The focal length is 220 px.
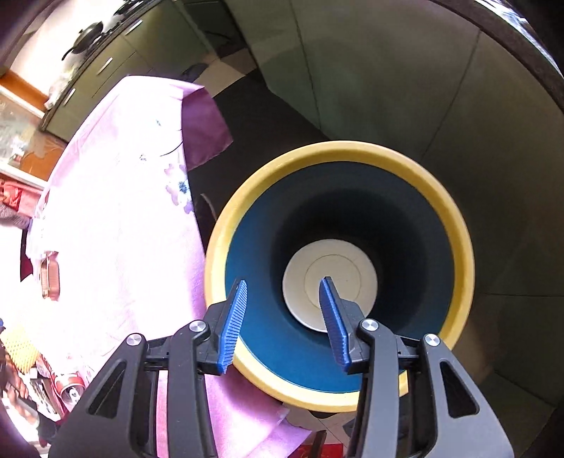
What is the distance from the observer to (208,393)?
156 mm

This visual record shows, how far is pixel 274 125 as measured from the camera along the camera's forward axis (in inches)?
37.35

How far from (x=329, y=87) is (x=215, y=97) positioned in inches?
36.16

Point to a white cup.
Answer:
(347, 272)

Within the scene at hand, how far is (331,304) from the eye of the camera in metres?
0.096

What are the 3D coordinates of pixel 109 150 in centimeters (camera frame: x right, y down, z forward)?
(-28.3, -13.5, 25.9)

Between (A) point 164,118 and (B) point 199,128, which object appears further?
(B) point 199,128

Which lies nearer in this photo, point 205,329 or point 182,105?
point 205,329

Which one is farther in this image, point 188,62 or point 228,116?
point 188,62

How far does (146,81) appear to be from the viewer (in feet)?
0.865

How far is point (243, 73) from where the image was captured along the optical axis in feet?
3.682

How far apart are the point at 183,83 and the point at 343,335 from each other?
0.484 m

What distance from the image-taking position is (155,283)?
183 mm

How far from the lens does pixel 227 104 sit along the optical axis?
3.528ft

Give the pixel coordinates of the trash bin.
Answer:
[462, 254]

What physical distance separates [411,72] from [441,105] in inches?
3.05

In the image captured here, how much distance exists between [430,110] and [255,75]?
0.947 meters

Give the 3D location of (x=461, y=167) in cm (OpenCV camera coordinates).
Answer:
(35.2, -12.7, 29.7)

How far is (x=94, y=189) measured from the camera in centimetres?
25.0
